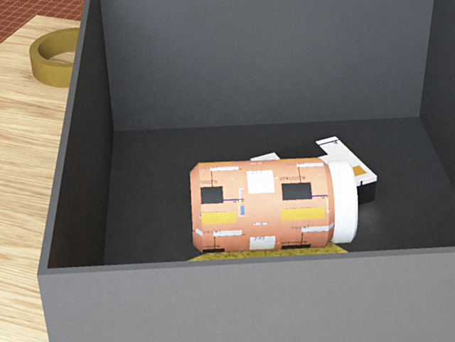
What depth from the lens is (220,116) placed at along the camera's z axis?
2.702 feet

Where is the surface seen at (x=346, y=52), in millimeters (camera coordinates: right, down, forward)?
(108, -108, 794)

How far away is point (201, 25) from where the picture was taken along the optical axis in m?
0.77

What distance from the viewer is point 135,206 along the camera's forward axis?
726mm

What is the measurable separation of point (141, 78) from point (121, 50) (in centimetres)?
3.3

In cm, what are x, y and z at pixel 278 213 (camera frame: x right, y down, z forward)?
(3.3, 2.8, 57.2)

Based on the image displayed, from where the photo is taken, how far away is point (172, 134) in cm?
81.9

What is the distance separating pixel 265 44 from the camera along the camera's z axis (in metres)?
0.78

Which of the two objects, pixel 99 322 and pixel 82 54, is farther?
pixel 82 54

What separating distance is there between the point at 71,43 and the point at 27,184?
25.5cm

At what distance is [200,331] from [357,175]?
12.39 inches

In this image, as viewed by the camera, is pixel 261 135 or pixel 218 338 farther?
pixel 261 135

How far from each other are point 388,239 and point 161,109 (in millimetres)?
254

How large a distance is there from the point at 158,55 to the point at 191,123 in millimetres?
77

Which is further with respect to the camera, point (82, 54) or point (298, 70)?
point (298, 70)

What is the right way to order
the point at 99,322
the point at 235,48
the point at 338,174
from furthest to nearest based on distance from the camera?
the point at 235,48, the point at 338,174, the point at 99,322

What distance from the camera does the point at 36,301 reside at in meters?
0.64

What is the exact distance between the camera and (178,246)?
0.68 meters

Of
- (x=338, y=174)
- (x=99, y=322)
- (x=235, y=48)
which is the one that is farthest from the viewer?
(x=235, y=48)

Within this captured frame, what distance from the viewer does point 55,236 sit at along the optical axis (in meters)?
0.44

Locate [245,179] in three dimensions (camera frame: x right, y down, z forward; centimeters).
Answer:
(1.2, 0.6, 57.6)

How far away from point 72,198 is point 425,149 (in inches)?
15.42

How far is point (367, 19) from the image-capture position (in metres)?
0.78
